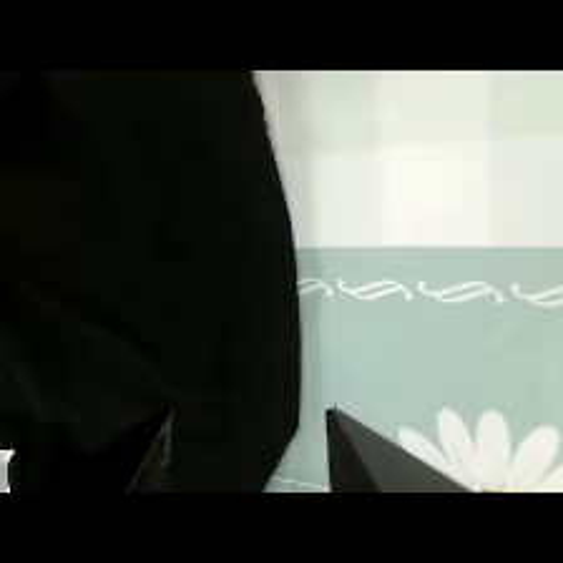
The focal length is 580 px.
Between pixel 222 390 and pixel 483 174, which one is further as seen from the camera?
pixel 222 390

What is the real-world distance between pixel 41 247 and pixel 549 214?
0.860ft

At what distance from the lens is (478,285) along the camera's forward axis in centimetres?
23.2

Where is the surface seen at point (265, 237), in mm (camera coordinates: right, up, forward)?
(10, 35, 266)

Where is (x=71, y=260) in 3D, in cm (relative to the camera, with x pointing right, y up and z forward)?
(-9.9, 3.0, 33.1)

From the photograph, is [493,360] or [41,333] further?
[41,333]

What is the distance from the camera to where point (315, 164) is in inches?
9.45

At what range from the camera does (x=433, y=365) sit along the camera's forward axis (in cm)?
25.7

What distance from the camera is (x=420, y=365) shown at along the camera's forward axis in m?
0.259

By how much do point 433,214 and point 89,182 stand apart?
0.173 metres

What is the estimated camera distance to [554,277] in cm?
21.7

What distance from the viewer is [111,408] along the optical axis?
0.375m

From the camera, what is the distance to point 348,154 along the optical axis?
0.761 feet

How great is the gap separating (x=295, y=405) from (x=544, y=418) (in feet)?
0.378

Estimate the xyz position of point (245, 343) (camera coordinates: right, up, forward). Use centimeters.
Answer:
(0.0, -1.6, 29.9)

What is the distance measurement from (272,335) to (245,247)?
0.047 metres

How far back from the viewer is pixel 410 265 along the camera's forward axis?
0.241 meters

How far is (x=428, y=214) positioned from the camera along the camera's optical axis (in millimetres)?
228

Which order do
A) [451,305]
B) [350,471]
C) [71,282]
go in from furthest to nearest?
[71,282] > [451,305] > [350,471]

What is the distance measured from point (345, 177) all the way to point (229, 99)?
0.194 feet

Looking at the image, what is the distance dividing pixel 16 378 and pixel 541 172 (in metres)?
0.336

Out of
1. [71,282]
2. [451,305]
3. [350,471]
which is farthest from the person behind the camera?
[71,282]

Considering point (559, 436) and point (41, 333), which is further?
point (41, 333)
